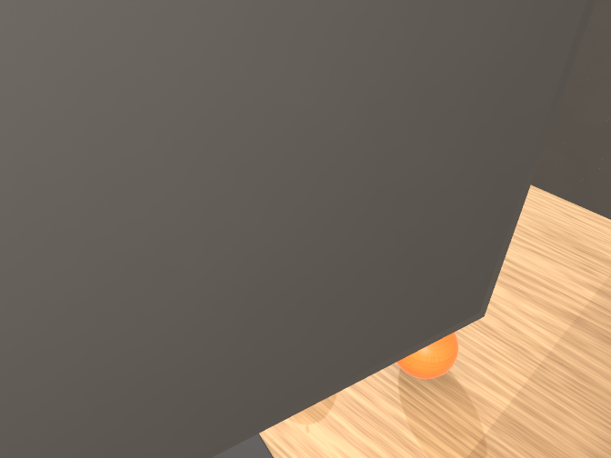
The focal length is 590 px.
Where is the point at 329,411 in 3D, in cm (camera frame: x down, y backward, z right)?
(17.6, -57.2, 2.3)

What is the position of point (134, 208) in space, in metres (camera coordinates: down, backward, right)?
(-0.009, -0.247, -0.073)

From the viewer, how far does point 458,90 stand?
32.1 cm

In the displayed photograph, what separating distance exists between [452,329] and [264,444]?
0.20 m

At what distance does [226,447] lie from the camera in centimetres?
40.8

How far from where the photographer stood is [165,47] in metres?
0.21

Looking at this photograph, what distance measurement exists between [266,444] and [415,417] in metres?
0.15

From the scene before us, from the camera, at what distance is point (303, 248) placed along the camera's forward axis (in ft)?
1.07

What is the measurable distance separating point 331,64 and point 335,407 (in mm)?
399

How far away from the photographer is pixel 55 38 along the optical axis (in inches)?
7.50

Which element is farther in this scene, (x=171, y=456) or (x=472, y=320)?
(x=472, y=320)

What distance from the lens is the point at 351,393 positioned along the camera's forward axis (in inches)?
23.17

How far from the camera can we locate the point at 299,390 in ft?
1.36

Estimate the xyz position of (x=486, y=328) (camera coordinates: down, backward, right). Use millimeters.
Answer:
(109, -662, 199)

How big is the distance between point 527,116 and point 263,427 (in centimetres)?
27.3

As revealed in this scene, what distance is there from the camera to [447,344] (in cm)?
57.4

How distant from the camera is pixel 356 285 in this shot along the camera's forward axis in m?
0.38

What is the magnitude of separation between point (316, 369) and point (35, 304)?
216mm

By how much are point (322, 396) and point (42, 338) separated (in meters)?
0.24
